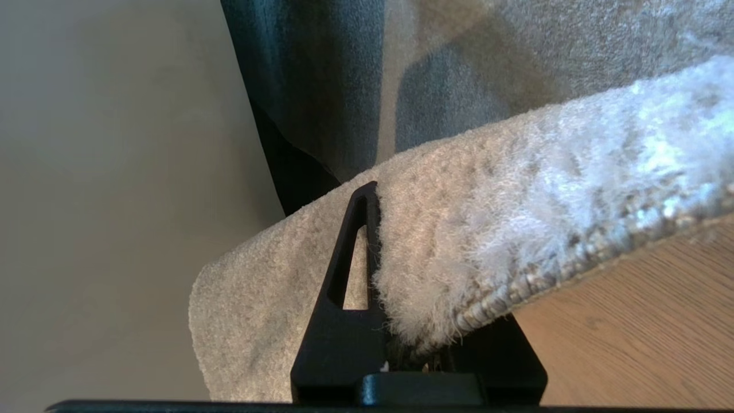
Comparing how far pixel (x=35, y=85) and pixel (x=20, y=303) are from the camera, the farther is pixel (x=20, y=303).
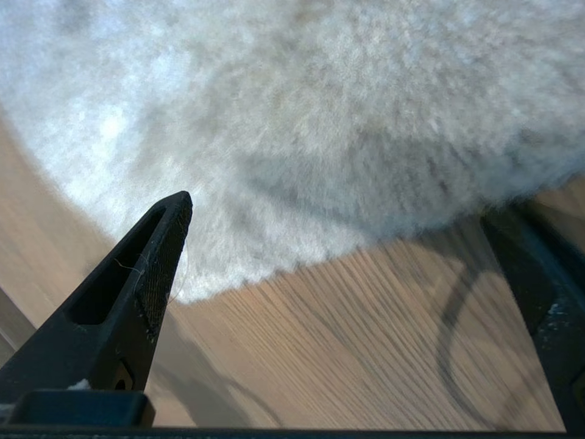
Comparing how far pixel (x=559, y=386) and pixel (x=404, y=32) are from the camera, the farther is pixel (x=404, y=32).
